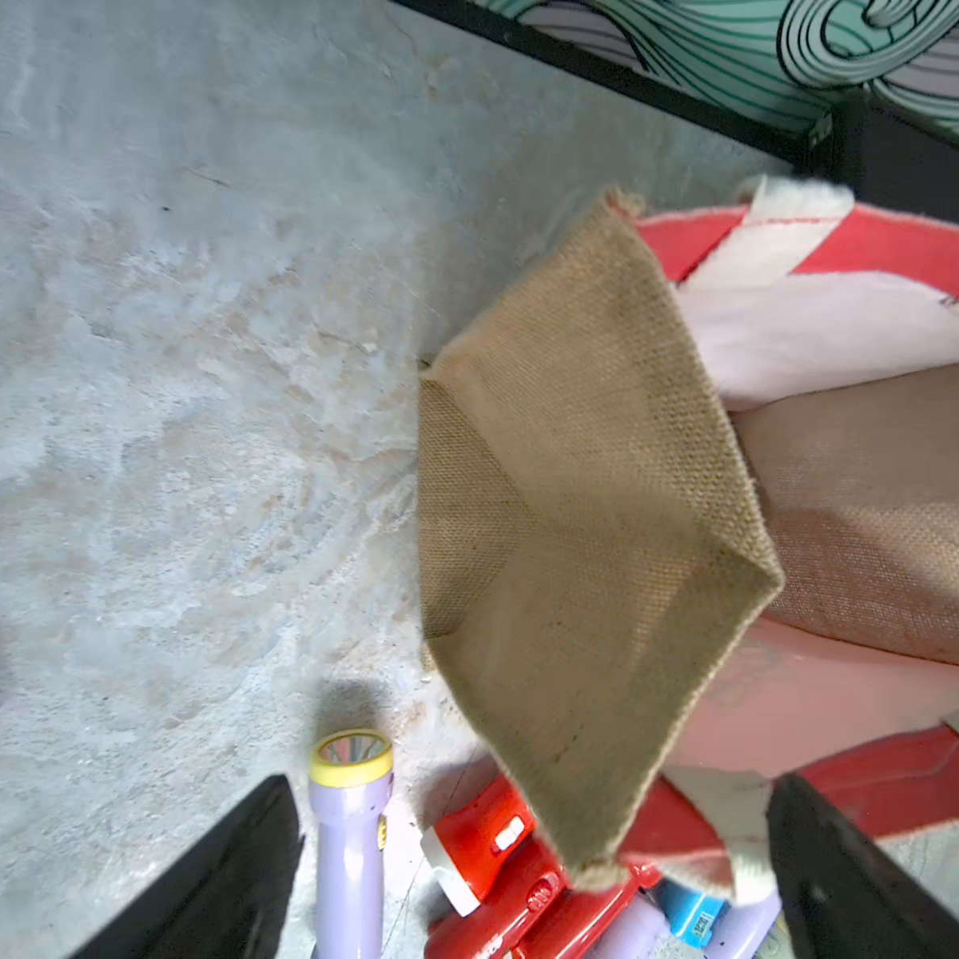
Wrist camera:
**The lilac plastic flashlight at <351, 757> right of the gripper? (Y/N)**
N.

**From this vantage point, how far off is the lilac plastic flashlight at <351, 757>? No need to be exact. Use a full sentence.**
The lilac plastic flashlight at <351, 757> appears at a camera distance of 30 cm.

